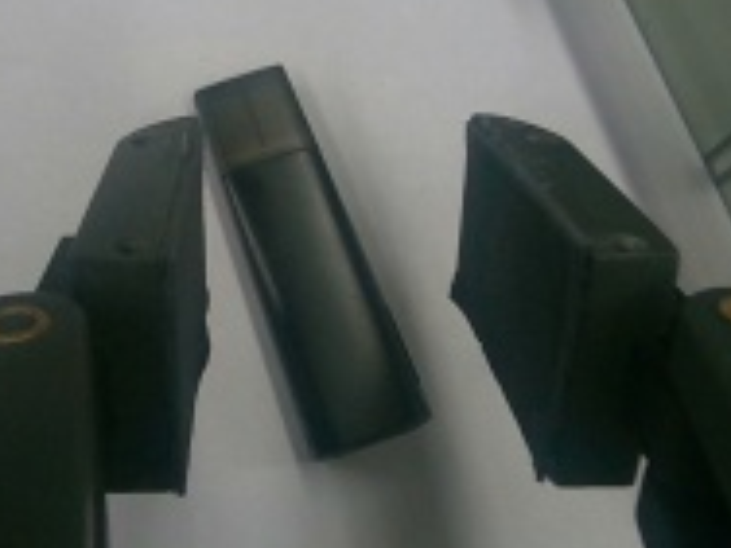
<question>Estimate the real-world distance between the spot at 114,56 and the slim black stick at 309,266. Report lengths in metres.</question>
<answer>0.052 metres</answer>
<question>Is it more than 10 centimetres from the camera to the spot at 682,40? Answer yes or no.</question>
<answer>Yes</answer>
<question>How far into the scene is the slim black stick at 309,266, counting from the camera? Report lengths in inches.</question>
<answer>4.9 inches</answer>
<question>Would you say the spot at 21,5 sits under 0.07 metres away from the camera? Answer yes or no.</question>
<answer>No</answer>
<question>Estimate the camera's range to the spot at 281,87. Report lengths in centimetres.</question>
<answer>13.3 centimetres</answer>
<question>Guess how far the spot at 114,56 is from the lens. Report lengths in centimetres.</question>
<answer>14.0 centimetres</answer>
